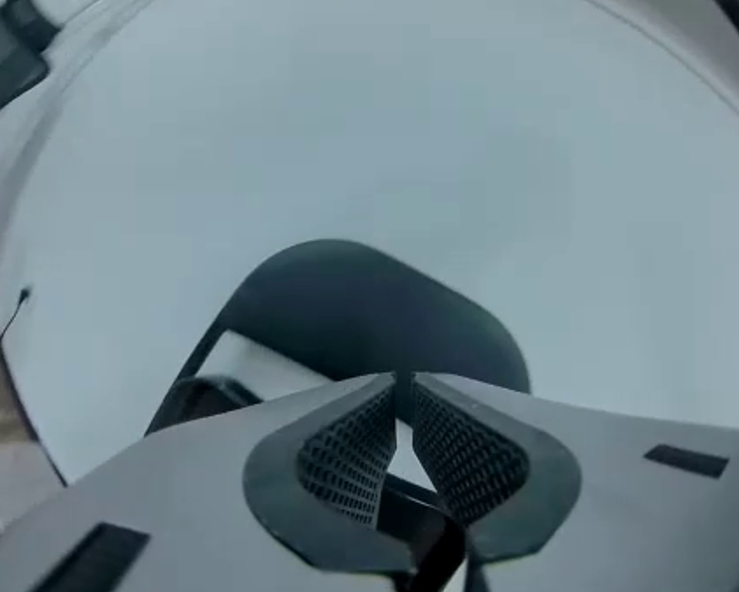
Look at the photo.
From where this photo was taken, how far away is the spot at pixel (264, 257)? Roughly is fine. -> 42 centimetres
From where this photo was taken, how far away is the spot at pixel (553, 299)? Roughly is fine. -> 36 centimetres
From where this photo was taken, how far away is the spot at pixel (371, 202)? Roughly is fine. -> 41 centimetres
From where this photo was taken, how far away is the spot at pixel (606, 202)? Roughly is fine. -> 36 centimetres
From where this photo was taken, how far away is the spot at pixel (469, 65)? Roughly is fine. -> 41 centimetres
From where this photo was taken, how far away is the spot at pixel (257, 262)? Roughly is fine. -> 42 centimetres
